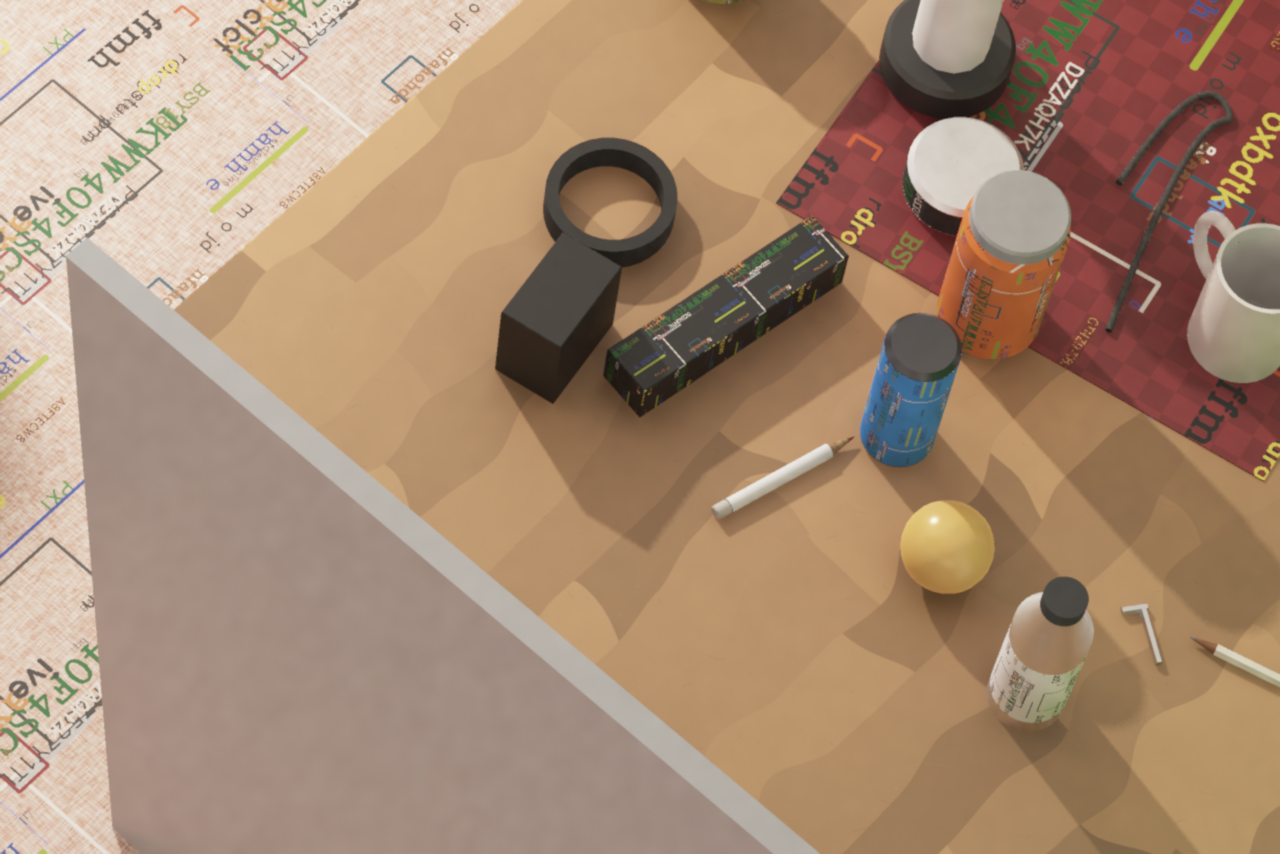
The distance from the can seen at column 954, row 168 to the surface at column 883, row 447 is 0.2 meters.
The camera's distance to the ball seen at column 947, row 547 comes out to 2.7 meters.
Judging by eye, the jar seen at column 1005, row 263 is 2.8 meters from the camera.
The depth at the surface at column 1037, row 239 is 2.7 meters.
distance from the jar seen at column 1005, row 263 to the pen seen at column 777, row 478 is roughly 0.2 meters
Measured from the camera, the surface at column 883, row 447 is 2.8 meters away.
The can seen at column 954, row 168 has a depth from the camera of 2.9 meters.
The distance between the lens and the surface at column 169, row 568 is 2.9 meters.
